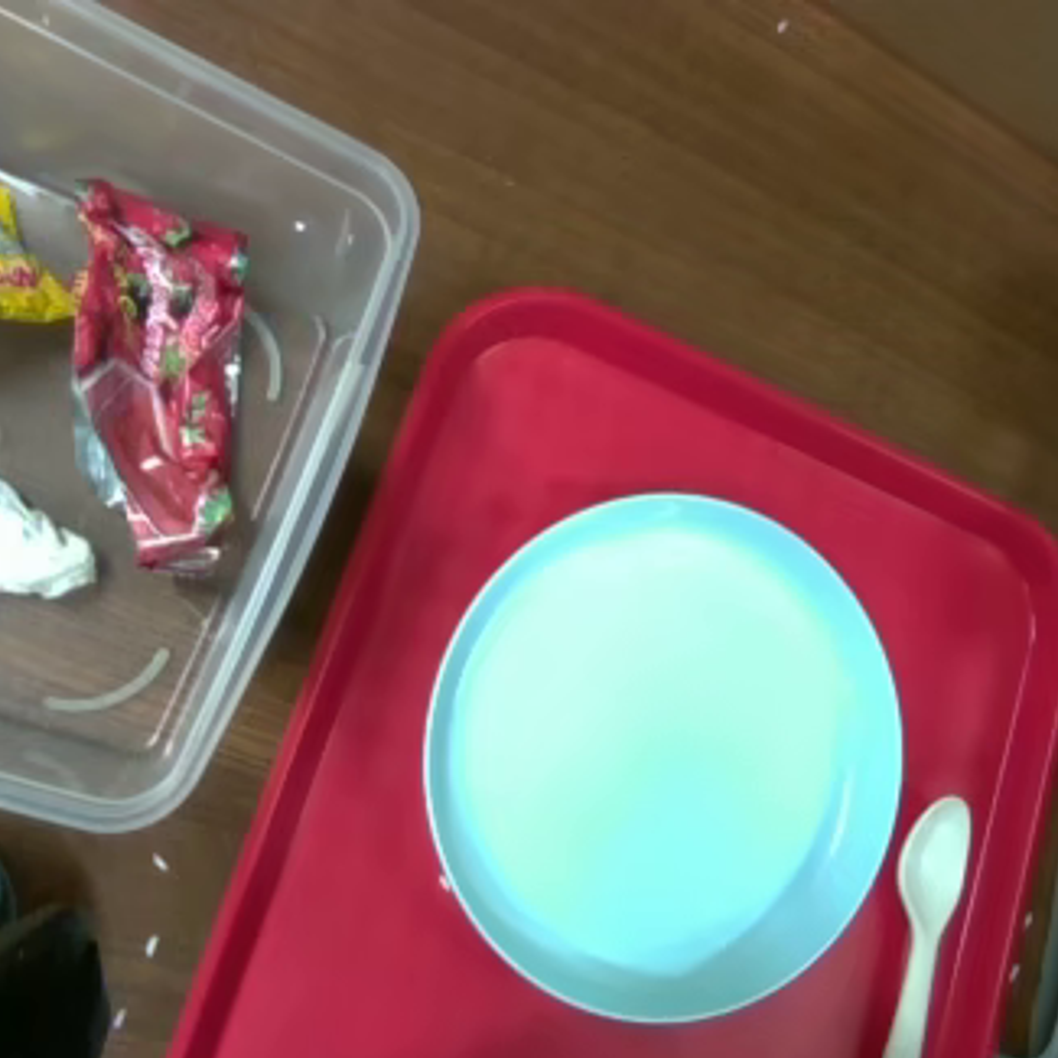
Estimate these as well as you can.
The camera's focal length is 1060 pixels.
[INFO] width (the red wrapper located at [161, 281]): 1.8 inches
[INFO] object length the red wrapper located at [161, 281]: 4.3 inches
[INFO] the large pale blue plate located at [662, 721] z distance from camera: 15.5 inches
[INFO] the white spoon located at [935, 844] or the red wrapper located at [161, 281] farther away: the white spoon
